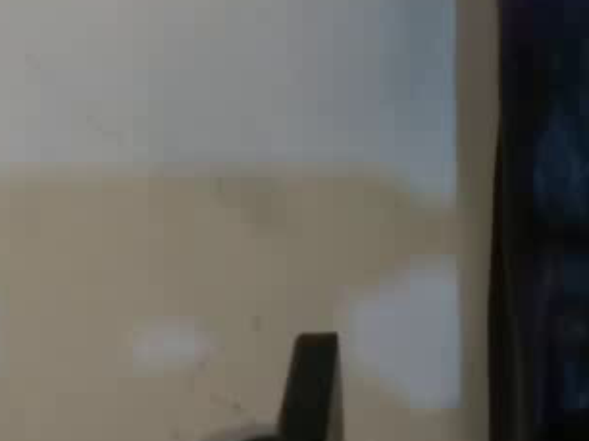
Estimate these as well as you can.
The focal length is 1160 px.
Does pixel column 491, row 170 appear deeper in the image than pixel column 588, row 228? Return a boolean.
Answer:
True
i need the depth for pixel column 106, row 314
Answer:
Approximately 25.1 centimetres
the depth at pixel column 129, row 407?
Answer:
Approximately 25.0 centimetres
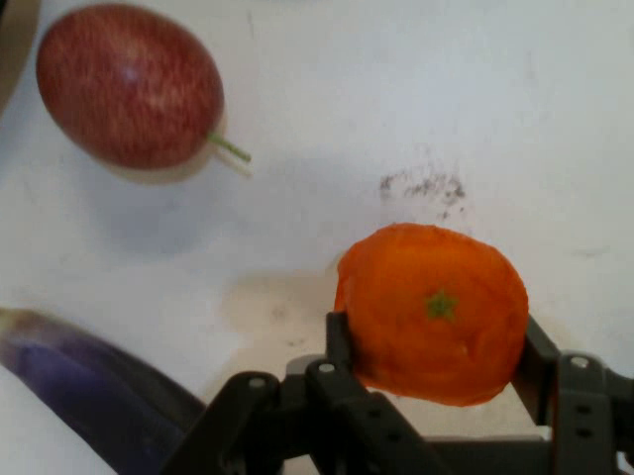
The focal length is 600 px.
i need the depth for pixel column 153, row 214
Answer:
Approximately 26.0 centimetres
the depth at pixel column 318, row 94?
Answer:
Approximately 25.3 centimetres
